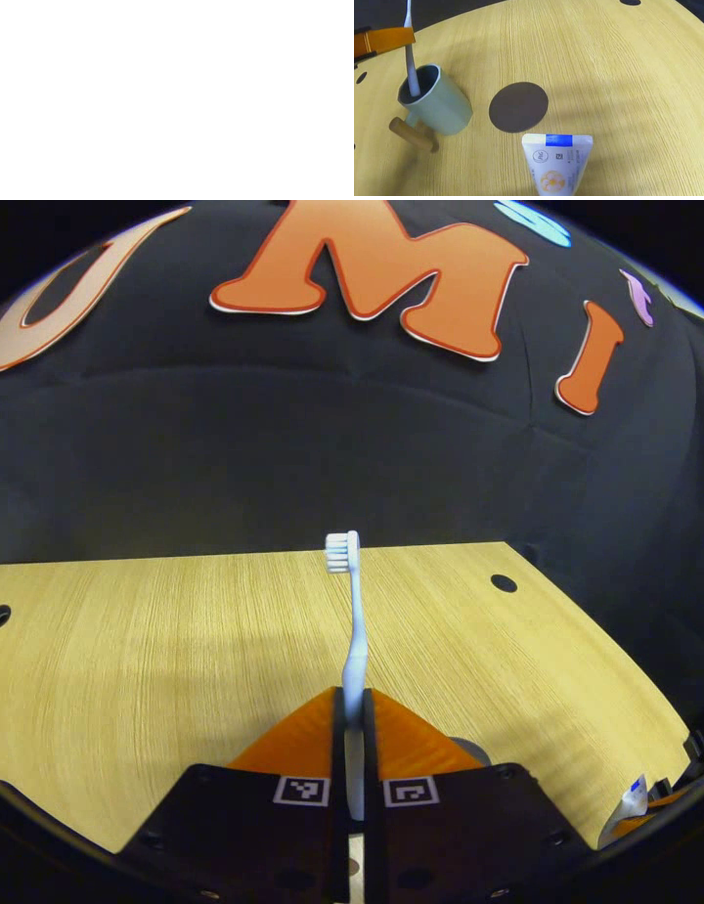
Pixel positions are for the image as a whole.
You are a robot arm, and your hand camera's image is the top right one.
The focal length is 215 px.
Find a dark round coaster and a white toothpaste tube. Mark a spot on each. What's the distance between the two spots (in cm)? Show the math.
Dark round coaster: at (518, 107), depth ≈ 30.1 cm
White toothpaste tube: at (556, 167), depth ≈ 13.3 cm
Difference in the image plane ≈ 7.3 cm
Depth difference = 30.1 - 13.3 = 16.8 cm
Straight-line distance = √(difference in the image plane² + depth difference²) = √(7.3² + 16.8²) = 18.3 cm
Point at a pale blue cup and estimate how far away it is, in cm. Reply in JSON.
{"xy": [440, 103], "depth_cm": 24.2}
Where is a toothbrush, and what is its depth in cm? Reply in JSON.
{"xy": [410, 59], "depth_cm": 20.0}
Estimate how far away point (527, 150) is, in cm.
13.8
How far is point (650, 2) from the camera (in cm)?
40.6
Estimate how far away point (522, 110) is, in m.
0.297
